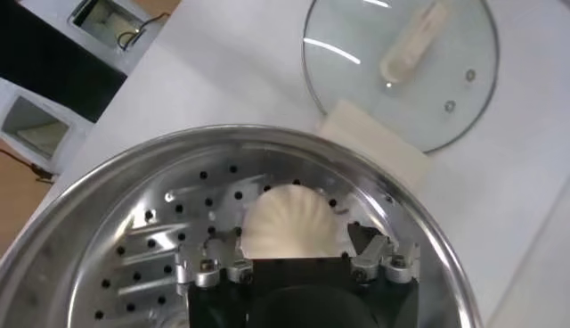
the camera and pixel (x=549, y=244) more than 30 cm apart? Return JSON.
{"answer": true}
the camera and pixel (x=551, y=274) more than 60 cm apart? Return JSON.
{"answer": false}
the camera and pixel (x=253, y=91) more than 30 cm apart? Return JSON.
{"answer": true}
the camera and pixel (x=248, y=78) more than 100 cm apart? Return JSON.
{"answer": false}
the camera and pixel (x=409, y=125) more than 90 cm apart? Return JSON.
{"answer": false}
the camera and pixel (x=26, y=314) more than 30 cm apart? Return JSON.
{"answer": false}
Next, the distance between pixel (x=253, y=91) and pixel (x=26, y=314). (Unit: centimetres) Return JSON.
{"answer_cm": 30.5}
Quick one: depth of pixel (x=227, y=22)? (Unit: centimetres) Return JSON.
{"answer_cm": 38.6}
